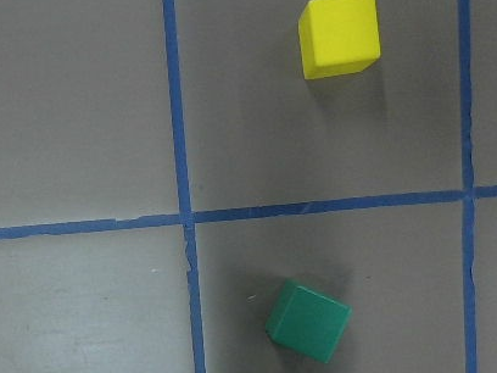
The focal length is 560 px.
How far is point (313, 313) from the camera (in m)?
0.447
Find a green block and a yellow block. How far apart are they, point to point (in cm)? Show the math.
Green block: pixel (307, 321), depth ≈ 44.8 cm
Yellow block: pixel (336, 27), depth ≈ 42.5 cm
Offset across the image ≈ 22.4 cm
Depth offset = 44.8 - 42.5 = 2.3 cm
Distance = √(offset across the image² + depth offset²) = √(22.4² + 2.3²) = 22.5 cm
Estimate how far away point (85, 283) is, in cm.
50.2
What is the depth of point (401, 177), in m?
0.484
